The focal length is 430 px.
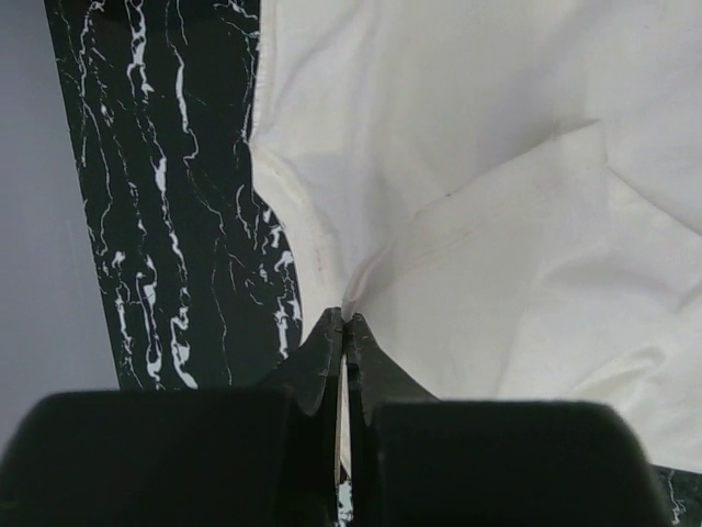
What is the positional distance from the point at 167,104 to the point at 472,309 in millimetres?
280

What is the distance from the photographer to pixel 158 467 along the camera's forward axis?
0.101ft

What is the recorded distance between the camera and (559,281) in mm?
228

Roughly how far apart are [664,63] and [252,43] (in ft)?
0.790

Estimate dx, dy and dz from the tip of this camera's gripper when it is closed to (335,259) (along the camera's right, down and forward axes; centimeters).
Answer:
(-1.0, -2.5, 14.4)

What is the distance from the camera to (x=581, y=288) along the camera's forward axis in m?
0.225

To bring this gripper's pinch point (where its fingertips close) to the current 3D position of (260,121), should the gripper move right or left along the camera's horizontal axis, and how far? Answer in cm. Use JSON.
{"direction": "left", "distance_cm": 6.2}

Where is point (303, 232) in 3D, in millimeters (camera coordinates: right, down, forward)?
(-34, -25, 298)

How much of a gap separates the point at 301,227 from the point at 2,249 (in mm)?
296

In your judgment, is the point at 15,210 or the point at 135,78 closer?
the point at 135,78

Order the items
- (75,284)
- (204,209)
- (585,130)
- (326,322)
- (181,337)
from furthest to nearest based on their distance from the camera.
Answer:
(75,284) > (181,337) > (204,209) > (585,130) > (326,322)

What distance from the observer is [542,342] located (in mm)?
236

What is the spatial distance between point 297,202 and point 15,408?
347 millimetres

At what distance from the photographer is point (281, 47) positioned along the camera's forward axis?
0.277 m

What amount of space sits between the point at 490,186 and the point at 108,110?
1.089 ft

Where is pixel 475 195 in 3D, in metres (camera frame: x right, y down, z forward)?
(0.067, -0.039, 0.232)

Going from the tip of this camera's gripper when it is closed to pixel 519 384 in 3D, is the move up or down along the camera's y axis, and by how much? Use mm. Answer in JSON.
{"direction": "down", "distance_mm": 48}

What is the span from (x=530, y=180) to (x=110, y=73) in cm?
34.8

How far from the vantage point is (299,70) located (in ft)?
0.898

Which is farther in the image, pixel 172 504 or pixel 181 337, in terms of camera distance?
pixel 181 337

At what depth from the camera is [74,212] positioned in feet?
1.368

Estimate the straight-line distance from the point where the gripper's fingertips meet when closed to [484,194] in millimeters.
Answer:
124

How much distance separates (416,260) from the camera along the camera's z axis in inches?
9.50

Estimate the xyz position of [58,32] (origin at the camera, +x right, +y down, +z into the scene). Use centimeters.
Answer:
(-26.1, -20.9, 37.6)

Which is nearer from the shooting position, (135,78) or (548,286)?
(548,286)

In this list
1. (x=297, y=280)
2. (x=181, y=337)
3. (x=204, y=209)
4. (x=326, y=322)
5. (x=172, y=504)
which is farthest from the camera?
(x=181, y=337)

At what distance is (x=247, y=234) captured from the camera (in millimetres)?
327
